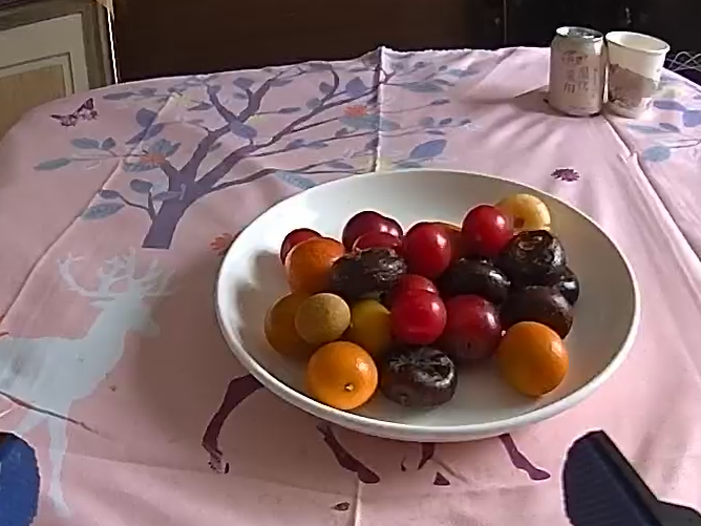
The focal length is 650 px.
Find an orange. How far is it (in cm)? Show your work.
Location: (340, 367)
Edges: (305, 375), (377, 375)
Apparent size = 377 - 305 = 72 px
Actual size ~ 3.5 cm
Distance = focal length * actual size / apparent size = 650 * 3.5 / 72 = 31.6 cm
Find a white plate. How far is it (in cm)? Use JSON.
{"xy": [253, 277], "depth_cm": 41.6}
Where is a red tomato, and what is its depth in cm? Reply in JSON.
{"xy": [486, 230], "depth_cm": 37.2}
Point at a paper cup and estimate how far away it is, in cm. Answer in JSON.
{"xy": [632, 55], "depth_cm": 60.7}
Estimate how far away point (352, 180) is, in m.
0.486
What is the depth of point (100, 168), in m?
0.632
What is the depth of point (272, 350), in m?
0.358
